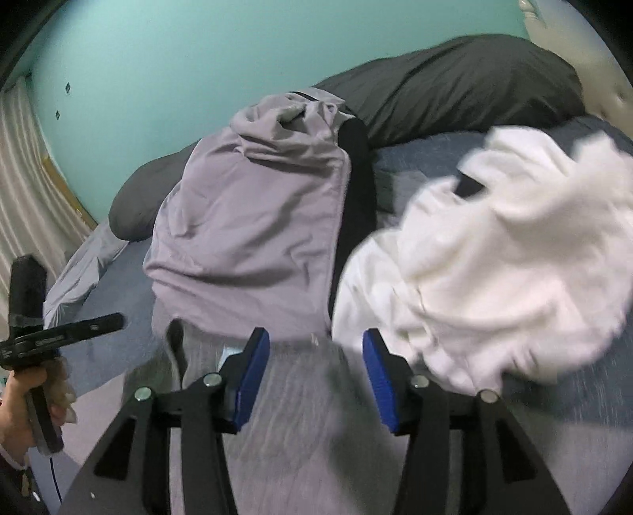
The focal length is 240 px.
Between the point at (192, 120) and the point at (244, 382), the one lying at greater depth is the point at (192, 120).
From the lens, the point at (417, 125) is about 422 mm away.
From the look of it, the point at (326, 295) is 223 mm from the camera.
Depth-wise, the point at (419, 127) exceeds the point at (478, 399) by 365 mm.
The Euclidean distance from the point at (419, 127) to the point at (478, 399) measures 538 mm.
The estimated depth of the point at (380, 322) from the camera is 176 mm.
